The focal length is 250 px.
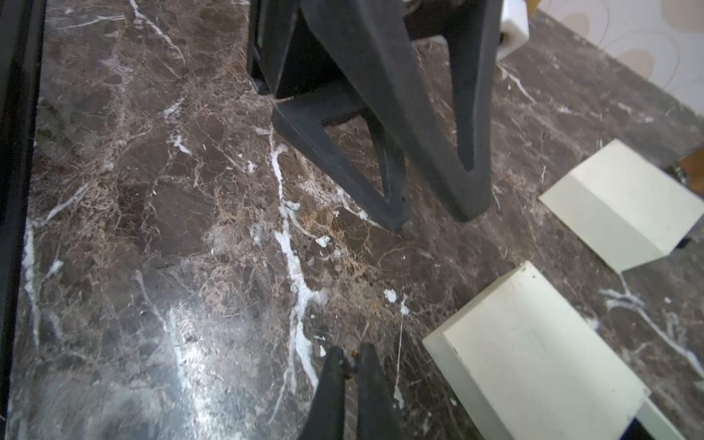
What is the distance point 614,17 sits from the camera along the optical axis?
1.272 ft

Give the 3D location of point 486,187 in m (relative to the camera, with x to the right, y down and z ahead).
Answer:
(0.049, -0.011, 0.090)

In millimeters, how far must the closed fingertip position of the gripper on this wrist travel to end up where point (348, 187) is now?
69

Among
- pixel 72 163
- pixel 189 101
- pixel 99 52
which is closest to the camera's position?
pixel 72 163

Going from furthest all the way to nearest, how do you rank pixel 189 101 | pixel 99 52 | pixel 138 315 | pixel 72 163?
pixel 99 52, pixel 189 101, pixel 72 163, pixel 138 315

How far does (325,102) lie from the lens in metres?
0.118

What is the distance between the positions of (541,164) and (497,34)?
0.225 metres

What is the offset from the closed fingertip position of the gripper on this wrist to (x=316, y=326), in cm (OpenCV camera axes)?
(-2.3, 1.6, 6.8)

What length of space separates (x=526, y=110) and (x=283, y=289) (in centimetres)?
32.9

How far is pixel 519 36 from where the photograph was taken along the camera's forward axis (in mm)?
138

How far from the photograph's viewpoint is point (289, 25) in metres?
0.076

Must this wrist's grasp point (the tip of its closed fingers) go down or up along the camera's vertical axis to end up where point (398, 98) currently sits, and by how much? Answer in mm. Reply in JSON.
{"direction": "up", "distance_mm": 81}

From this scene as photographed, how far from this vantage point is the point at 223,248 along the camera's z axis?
0.183 metres

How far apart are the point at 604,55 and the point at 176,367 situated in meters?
0.630

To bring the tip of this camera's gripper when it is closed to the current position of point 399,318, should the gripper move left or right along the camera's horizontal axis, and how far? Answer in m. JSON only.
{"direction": "right", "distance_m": 0.033}

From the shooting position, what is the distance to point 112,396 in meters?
0.138

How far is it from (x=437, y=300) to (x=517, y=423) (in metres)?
0.073

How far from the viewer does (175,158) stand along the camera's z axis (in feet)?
0.711

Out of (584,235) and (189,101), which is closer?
(584,235)

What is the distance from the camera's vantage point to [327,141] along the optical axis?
11.5 centimetres

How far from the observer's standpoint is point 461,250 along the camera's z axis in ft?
0.652

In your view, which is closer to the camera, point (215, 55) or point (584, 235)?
point (584, 235)

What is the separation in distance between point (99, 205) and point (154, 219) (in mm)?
45

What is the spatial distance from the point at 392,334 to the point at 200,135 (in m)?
0.233

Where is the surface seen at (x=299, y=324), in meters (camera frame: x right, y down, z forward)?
(-0.034, 0.065, 0.163)

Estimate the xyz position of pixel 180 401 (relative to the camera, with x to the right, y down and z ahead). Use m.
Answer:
(-0.097, 0.097, 0.139)
